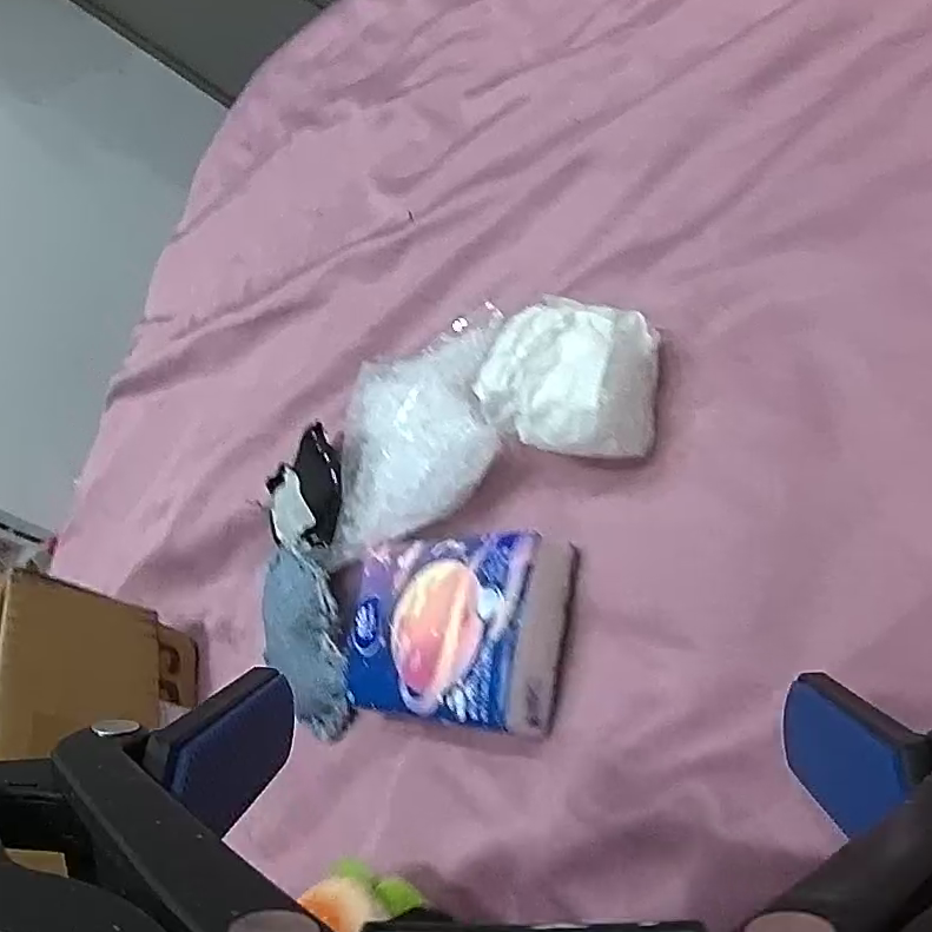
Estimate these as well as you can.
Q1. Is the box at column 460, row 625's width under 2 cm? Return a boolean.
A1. False

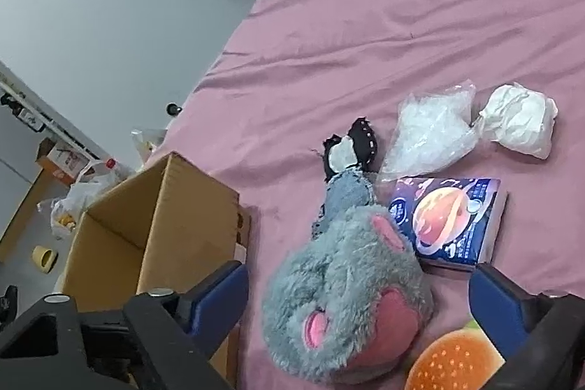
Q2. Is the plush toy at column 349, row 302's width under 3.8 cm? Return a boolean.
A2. False

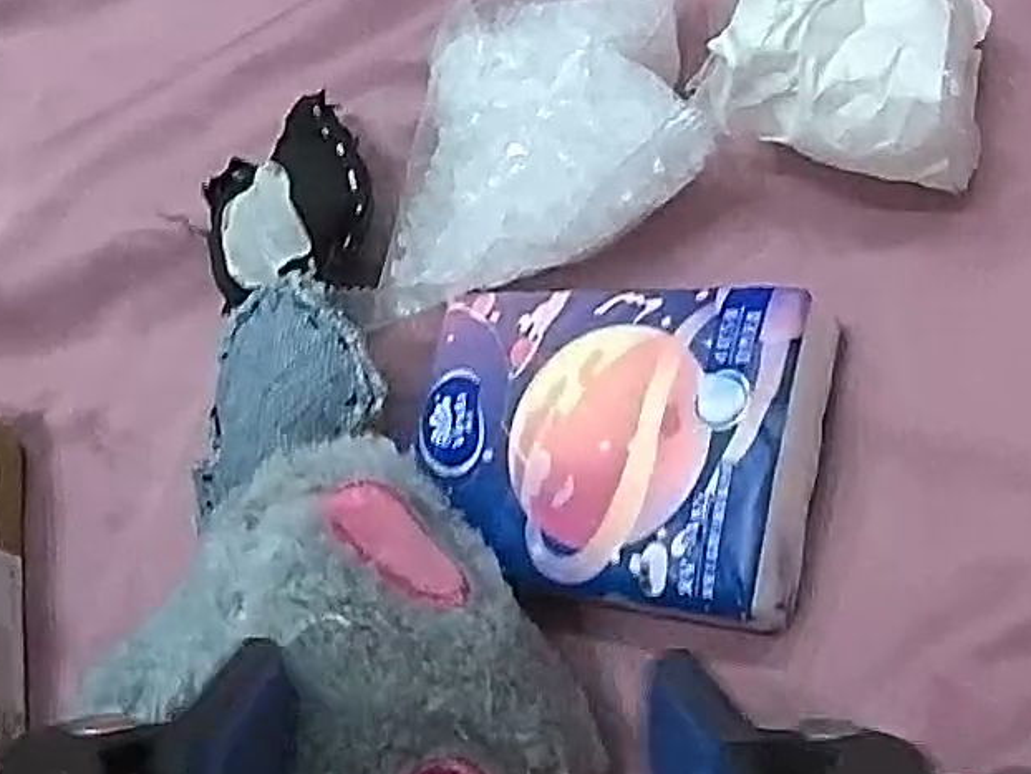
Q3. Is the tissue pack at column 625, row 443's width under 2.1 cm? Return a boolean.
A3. False

